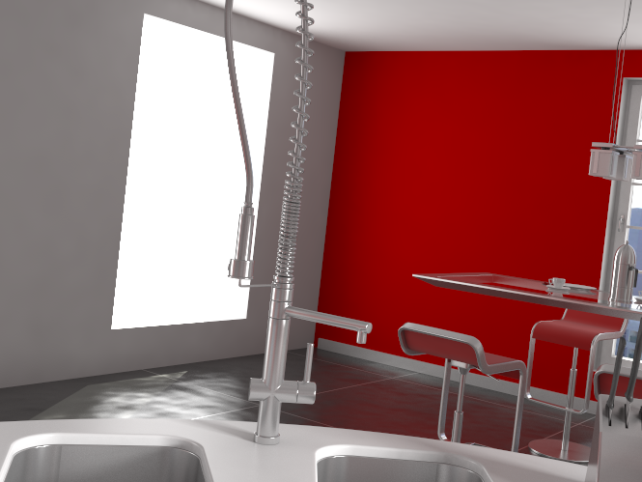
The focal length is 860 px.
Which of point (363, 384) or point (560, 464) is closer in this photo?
point (560, 464)

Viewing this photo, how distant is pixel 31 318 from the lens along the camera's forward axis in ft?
17.5

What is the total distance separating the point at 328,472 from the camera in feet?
5.37

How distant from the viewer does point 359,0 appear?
5.43 metres

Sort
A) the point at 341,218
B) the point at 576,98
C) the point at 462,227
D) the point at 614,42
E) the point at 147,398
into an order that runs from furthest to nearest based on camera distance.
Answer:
1. the point at 341,218
2. the point at 462,227
3. the point at 576,98
4. the point at 614,42
5. the point at 147,398

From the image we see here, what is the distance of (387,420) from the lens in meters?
5.30

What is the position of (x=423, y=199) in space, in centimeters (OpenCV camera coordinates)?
(83, -34, 691)

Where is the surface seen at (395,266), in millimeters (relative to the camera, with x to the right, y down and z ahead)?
(616, 207, 7064)

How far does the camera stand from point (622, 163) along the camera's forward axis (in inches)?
159

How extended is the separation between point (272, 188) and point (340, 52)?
141 cm

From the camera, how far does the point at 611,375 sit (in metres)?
3.02

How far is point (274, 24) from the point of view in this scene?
6.60 meters

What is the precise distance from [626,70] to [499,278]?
90.5 inches

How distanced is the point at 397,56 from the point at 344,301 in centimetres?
213

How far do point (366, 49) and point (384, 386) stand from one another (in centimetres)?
285

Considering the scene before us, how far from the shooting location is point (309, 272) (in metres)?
7.41

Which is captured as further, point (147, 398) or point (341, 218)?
point (341, 218)

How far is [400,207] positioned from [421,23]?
5.54ft

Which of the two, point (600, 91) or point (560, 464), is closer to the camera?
point (560, 464)

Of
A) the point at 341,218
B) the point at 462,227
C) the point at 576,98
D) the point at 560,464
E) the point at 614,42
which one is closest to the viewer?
the point at 560,464

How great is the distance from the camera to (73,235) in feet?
18.0

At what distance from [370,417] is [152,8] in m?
3.03

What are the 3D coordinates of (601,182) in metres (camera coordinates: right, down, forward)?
(2.01, -0.42, 5.99)
